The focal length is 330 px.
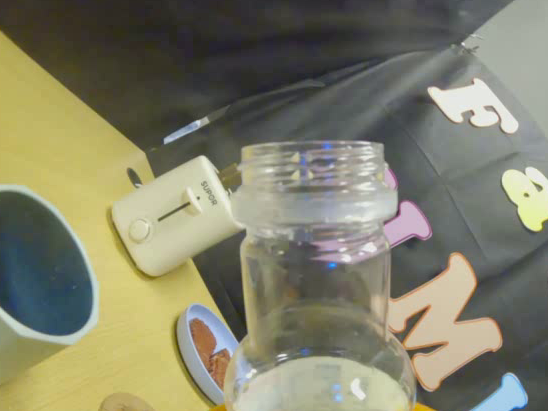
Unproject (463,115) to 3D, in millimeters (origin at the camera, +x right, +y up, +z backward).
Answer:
(701, 442, -1086)

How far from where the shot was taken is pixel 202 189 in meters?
0.447

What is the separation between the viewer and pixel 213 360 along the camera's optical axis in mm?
407

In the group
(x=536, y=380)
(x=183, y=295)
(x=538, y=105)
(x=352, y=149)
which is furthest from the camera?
(x=538, y=105)

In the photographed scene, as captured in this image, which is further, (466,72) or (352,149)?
(466,72)

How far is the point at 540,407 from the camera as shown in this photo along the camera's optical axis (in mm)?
602

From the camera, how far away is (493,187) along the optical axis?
95.3cm

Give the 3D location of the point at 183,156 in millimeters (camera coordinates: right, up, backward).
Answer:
(-285, 184, -1004)

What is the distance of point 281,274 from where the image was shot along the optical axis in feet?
0.259

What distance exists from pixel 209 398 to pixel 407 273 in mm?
668

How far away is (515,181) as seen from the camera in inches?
38.26

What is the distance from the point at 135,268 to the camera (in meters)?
0.430

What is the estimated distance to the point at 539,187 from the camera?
0.970 meters

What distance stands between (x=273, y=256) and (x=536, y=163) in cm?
142.6

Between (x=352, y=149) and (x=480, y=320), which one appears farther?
(x=480, y=320)

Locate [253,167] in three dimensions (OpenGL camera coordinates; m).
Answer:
(-0.005, 0.011, -0.081)

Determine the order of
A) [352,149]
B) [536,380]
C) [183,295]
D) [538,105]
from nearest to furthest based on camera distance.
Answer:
[352,149] < [183,295] < [536,380] < [538,105]

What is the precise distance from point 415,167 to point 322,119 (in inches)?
13.77

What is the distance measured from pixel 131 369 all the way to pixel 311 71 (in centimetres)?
110.1

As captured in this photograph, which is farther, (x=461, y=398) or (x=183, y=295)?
(x=461, y=398)

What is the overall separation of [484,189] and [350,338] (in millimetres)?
1109

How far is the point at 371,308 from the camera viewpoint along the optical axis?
8.0 cm

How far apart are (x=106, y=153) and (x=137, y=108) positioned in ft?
0.901
